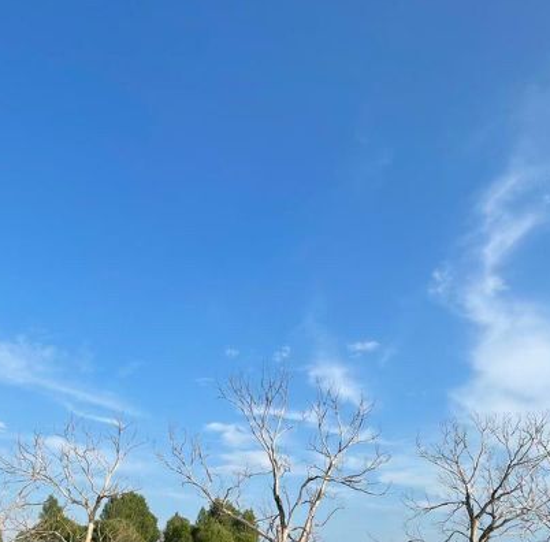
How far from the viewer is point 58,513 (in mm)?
53592

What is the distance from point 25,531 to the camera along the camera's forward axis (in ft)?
110

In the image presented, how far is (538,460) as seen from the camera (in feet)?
118

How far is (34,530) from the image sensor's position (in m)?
34.7

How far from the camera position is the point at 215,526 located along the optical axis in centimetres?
7858
